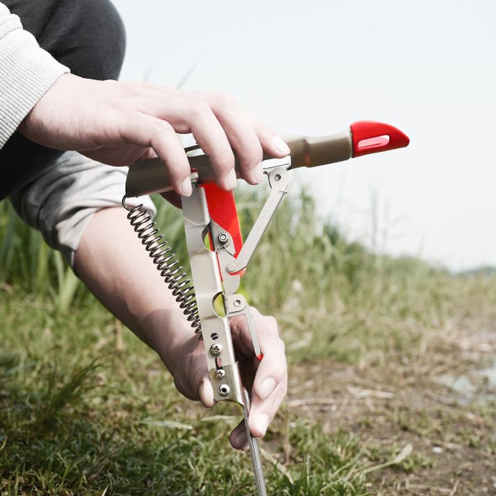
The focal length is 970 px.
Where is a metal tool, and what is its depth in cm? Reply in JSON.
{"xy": [227, 245], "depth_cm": 58.5}
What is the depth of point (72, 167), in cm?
81.8
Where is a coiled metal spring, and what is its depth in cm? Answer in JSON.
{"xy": [164, 261], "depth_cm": 61.4}
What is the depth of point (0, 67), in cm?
58.3
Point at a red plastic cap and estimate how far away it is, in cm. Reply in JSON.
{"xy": [376, 137], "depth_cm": 57.1}
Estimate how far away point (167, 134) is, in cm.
53.6
